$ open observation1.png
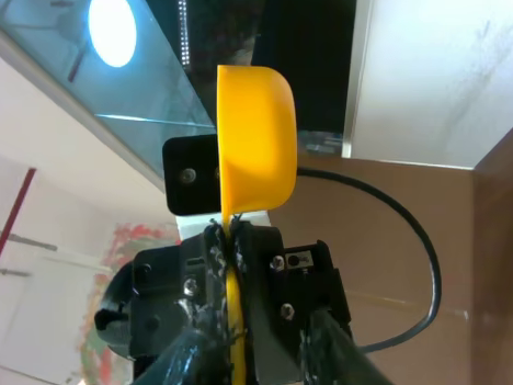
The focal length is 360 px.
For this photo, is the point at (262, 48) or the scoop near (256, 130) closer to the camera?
The scoop near (256, 130).

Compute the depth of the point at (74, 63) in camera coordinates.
Approx. 1061 mm.

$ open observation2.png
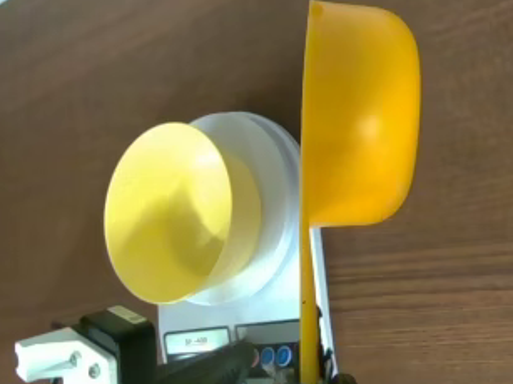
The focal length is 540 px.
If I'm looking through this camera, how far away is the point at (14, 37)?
Approx. 696 mm.

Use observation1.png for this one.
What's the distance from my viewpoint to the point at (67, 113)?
Approx. 1269 mm.

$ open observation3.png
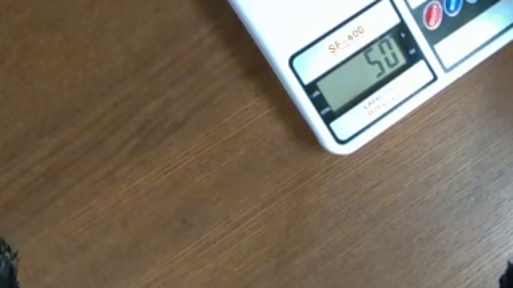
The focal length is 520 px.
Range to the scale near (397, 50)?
Approx. 280 mm.

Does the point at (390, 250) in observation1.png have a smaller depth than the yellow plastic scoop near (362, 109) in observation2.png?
No.

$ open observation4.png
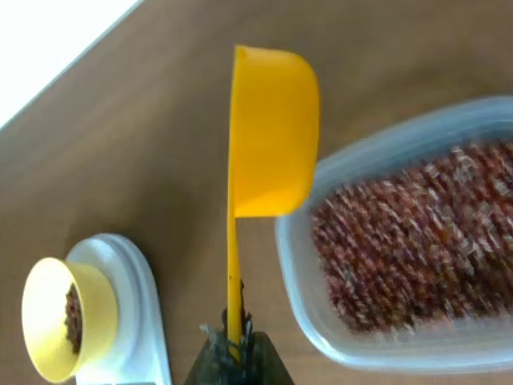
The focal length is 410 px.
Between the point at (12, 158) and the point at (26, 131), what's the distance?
Approx. 62 mm.

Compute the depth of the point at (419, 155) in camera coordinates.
Approx. 226 mm.

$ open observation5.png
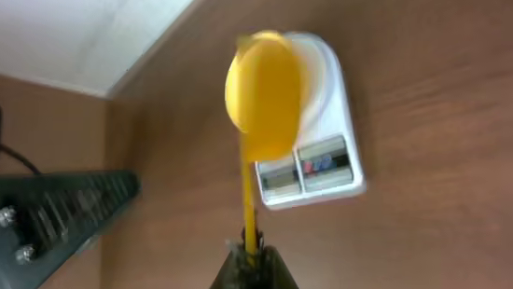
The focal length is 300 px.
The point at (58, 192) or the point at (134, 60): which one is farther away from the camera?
The point at (134, 60).

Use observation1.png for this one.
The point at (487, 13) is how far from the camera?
Approx. 556 mm.

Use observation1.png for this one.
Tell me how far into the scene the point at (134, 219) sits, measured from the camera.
Approx. 2762 mm.

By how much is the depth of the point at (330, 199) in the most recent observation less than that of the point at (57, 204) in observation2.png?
218 mm.

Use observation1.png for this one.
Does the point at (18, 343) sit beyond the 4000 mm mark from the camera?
No.

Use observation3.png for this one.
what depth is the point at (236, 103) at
Approx. 290 mm.

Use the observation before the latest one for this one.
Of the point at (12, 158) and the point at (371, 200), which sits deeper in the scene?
The point at (12, 158).

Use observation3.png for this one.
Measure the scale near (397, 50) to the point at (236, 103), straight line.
Approx. 93 mm.

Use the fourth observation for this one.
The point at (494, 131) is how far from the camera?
Approx. 204 mm.

